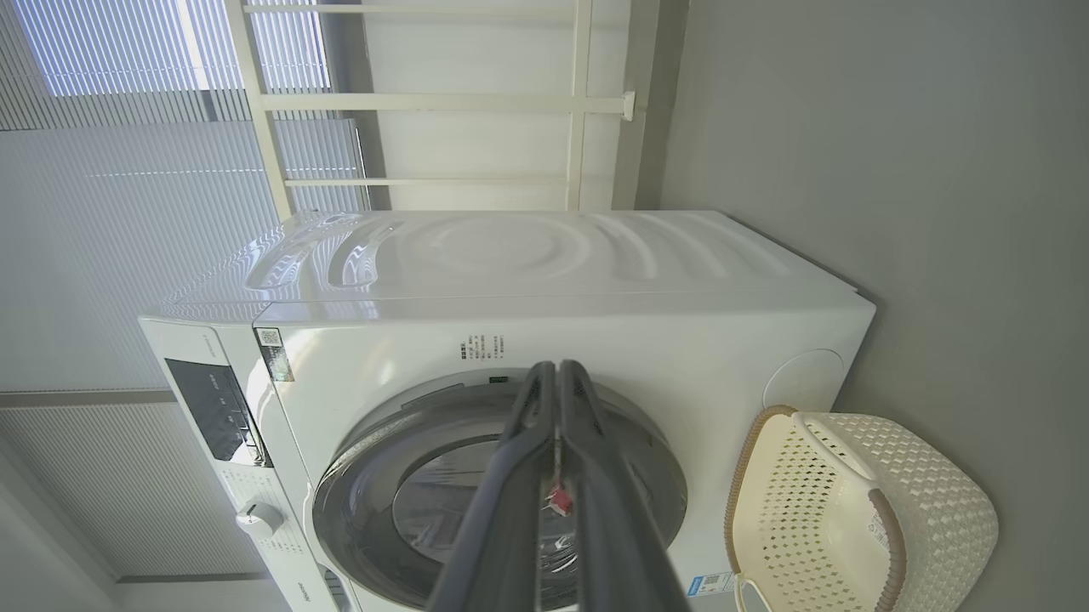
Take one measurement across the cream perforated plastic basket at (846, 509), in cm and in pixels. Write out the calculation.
True size ≈ 27.2 cm
Edge pixels: (727, 509), (993, 509)
Size in the image = 993 - 727 = 266 px
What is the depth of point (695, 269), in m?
0.52
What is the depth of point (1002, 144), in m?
0.33
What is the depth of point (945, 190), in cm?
38.8
